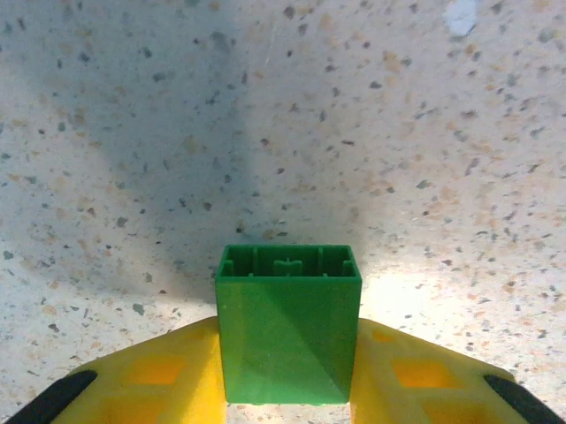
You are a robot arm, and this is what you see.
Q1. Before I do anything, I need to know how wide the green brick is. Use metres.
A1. Roughly 0.033 m

